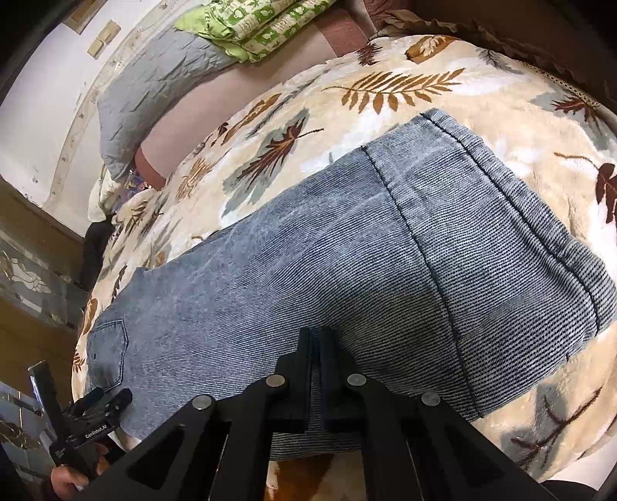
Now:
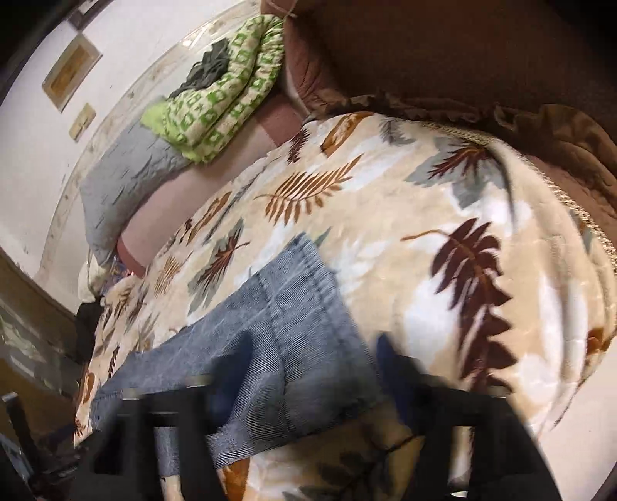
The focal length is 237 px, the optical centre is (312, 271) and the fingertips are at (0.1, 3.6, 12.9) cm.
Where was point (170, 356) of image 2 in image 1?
[193, 269]
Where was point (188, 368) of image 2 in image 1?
[224, 286]
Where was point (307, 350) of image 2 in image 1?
[486, 257]
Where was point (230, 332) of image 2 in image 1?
[311, 228]
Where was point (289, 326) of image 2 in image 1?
[441, 217]
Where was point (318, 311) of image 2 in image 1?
[497, 201]
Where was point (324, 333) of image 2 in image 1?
[517, 234]
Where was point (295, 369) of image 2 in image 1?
[464, 288]
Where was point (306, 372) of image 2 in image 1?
[487, 292]
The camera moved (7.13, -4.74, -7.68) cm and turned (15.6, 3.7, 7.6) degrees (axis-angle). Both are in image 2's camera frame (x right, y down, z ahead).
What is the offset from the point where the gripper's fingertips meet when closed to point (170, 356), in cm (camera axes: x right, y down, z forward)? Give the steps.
Same point in image 1: (193, 269)
Lens distortion: too large to triangulate
Estimated depth ≈ 27.2 cm
Right of the camera ≈ -19.8 cm
Down from the camera ≈ 11.8 cm
Offset = (right, down, depth) - fingertips = (-19.8, 11.8, 27.2) - (0.1, 3.6, 12.9) = (-19.9, 8.2, 14.3) cm
Would closing now pinch that exact spot? no
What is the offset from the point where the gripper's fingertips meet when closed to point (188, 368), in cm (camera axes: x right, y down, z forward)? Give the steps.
Same point in image 1: (224, 286)
Lens distortion: too large to triangulate
Estimated depth ≈ 23.4 cm
Right of the camera ≈ -14.5 cm
Down from the camera ≈ 11.4 cm
Offset = (right, down, depth) - fingertips = (-14.5, 11.4, 23.4) - (0.1, 3.6, 12.9) = (-14.6, 7.8, 10.5) cm
Would closing now pinch that exact spot? no
